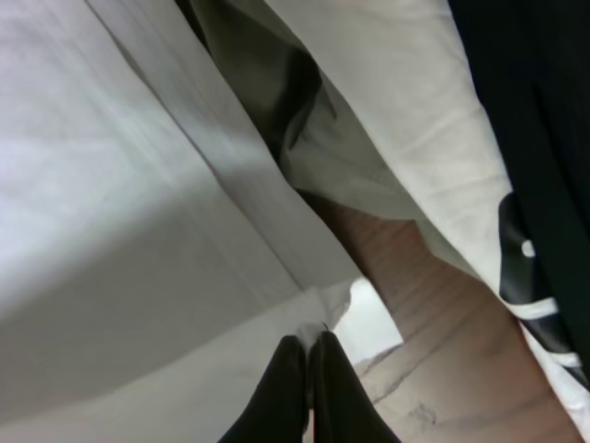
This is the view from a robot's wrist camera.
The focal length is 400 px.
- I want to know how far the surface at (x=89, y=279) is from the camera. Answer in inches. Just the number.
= 7.3
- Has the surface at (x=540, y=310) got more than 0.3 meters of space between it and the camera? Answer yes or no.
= No.
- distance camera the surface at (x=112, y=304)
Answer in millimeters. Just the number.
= 189
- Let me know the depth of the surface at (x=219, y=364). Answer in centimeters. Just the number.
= 19.6
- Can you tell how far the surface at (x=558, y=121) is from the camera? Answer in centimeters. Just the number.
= 14.1
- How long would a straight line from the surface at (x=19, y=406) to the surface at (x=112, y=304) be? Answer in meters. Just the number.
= 0.071
